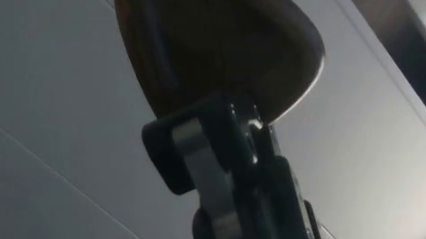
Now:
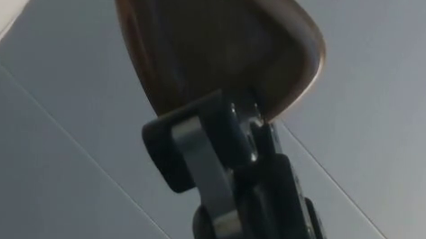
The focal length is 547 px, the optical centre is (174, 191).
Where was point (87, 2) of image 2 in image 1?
out of view
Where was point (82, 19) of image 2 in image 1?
out of view
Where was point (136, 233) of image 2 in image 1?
[2, 155]
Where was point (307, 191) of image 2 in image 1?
hidden
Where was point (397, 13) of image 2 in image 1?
out of view
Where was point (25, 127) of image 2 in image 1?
out of view
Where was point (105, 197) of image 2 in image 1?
out of view
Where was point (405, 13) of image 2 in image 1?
out of view
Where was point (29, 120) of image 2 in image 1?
out of view
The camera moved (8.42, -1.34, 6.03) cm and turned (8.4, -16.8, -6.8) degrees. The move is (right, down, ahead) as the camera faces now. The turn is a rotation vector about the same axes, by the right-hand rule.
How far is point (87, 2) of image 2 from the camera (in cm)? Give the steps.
Match in image 1: out of view, so can't triangulate
Estimated depth ≈ 118.9 cm
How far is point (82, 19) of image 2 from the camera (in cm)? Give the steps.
Match in image 1: out of view, so can't triangulate
Estimated depth ≈ 120.6 cm
